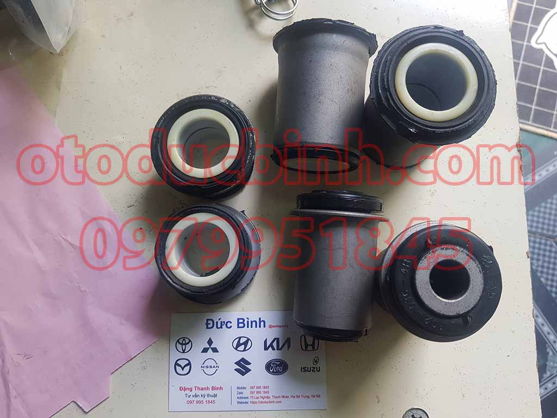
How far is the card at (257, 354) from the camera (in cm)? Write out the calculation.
Edge pixels: (168, 360), (325, 360)
Physical span ≈ 9.0 cm
Span in pixels = 325 − 168 = 157 px
Focal length ≈ 420 px
Depth = focal length × physical span ÷ span in pixels = 420 × 9.0 ÷ 157 = 24.1 cm
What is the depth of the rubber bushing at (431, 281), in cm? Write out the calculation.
Edge pixels: (377, 281), (502, 281)
Physical span ≈ 6.2 cm
Span in pixels = 502 − 377 = 125 px
Depth = focal length × physical span ÷ span in pixels = 420 × 6.2 ÷ 125 = 20.8 cm
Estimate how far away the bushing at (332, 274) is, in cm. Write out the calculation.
Edge pixels: (340, 190), (325, 340)
Physical span ≈ 8.1 cm
Span in pixels = √((340 − 325)² + (340 − 190)²) = 151 px
Depth = focal length × physical span ÷ span in pixels = 420 × 8.1 ÷ 151 = 22.5 cm
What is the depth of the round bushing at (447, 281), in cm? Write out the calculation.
Edge pixels: (376, 281), (502, 282)
Physical span ≈ 6.2 cm
Span in pixels = √((502 − 376)² + (282 − 281)²) = 126 px
Depth = focal length × physical span ÷ span in pixels = 420 × 6.2 ÷ 126 = 20.7 cm
